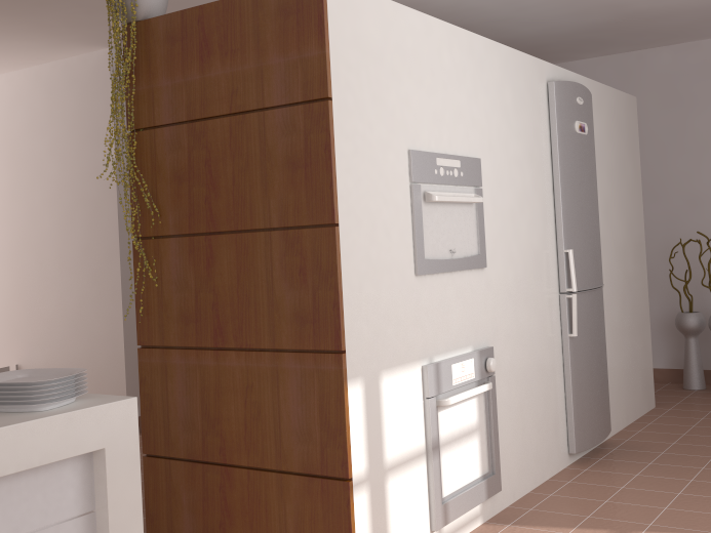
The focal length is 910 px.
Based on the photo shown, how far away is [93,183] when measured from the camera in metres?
5.87

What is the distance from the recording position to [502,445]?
3.91 meters

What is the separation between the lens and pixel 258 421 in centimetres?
306

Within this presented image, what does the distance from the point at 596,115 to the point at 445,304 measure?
225 centimetres

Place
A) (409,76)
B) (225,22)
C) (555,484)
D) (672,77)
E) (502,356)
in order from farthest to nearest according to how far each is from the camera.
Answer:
(672,77) > (555,484) > (502,356) > (409,76) > (225,22)

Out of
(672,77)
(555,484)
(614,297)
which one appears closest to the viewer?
(555,484)

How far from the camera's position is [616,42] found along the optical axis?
6629 millimetres

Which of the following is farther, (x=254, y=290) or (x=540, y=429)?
(x=540, y=429)

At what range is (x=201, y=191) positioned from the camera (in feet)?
10.3

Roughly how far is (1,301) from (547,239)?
13.1ft

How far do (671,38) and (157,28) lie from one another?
180 inches

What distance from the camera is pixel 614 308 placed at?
17.6 ft

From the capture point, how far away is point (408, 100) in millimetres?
3309

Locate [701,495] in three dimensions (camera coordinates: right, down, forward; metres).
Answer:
(1.46, 0.97, 4.00)

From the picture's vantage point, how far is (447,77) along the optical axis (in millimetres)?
3594

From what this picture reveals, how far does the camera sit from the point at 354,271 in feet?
9.67

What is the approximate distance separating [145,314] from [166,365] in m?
0.21

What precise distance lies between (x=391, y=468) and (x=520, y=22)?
3619 mm

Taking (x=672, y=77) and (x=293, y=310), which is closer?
(x=293, y=310)

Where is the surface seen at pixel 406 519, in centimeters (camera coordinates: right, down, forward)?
(17, 87, 318)

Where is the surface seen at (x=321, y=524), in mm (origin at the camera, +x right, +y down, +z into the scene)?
(-110, 822, 2940)

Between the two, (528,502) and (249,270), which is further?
(528,502)

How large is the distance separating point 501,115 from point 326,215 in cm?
147
